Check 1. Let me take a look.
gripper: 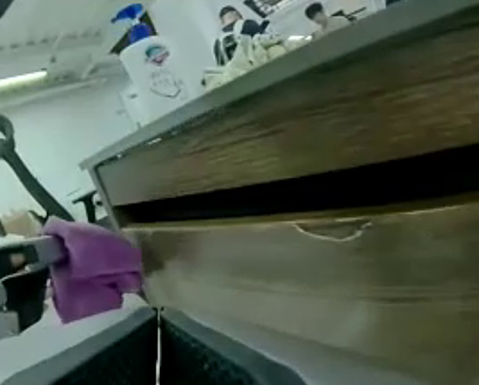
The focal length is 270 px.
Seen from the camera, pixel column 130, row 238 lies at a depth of 29.8cm.
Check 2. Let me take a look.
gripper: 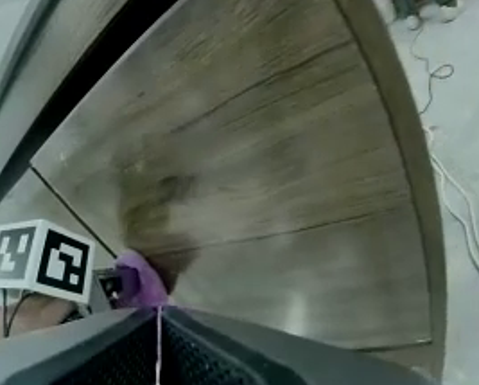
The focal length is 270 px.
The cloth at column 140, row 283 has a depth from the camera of 32.6cm.
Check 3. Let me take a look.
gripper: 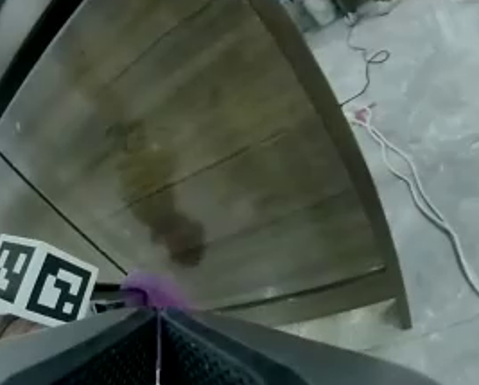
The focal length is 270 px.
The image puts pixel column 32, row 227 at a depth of 36.3cm.
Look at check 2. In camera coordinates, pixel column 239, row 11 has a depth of 14.5cm.
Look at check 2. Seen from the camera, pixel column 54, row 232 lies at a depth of 19.8cm.
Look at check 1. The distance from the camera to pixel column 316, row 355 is 21.2cm.
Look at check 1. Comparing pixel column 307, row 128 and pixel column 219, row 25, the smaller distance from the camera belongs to pixel column 307, row 128.
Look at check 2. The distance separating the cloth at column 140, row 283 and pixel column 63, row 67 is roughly 26.9cm.
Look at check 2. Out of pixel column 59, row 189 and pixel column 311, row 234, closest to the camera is pixel column 311, row 234.
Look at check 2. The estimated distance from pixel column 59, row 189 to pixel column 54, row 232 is 12.7cm.
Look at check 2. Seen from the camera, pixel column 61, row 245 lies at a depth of 20.1cm.
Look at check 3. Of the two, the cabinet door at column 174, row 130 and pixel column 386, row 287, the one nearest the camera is the cabinet door at column 174, row 130.
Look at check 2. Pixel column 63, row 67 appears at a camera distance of 18.2cm.
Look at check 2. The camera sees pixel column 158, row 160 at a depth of 23.1cm.
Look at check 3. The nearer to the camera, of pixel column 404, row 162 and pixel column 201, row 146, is pixel column 201, row 146.
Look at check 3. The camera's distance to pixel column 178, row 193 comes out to 30.0cm.
